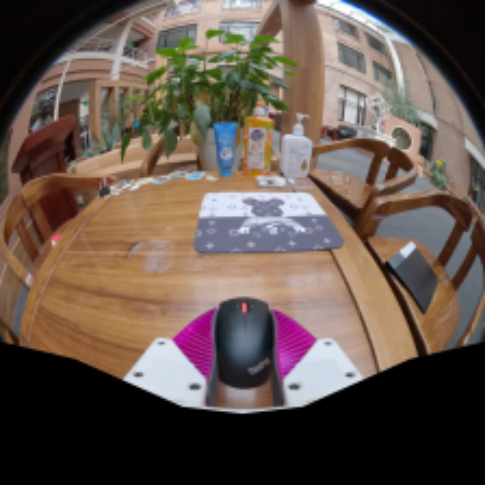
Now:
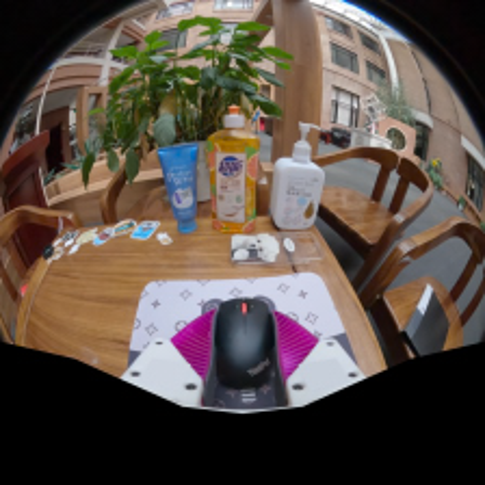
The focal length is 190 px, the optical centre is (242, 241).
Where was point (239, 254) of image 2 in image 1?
[262, 183]
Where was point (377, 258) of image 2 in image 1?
[363, 217]
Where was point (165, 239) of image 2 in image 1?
[212, 179]
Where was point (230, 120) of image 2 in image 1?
[257, 110]
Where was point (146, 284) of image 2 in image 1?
[204, 195]
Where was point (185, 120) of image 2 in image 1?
[213, 111]
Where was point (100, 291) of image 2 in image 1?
[169, 200]
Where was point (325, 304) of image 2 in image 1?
[313, 204]
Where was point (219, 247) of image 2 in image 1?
[249, 182]
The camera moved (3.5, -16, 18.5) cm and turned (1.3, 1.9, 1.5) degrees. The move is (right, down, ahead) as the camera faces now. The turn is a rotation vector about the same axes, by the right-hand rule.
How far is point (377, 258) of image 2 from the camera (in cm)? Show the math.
Same point in image 1: (363, 217)
Lens distortion: too large to triangulate
Depth by eye ~ 54.1 cm
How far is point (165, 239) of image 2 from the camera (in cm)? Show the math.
Same point in image 1: (212, 179)
Lens distortion: too large to triangulate
Depth by eye ~ 33.0 cm
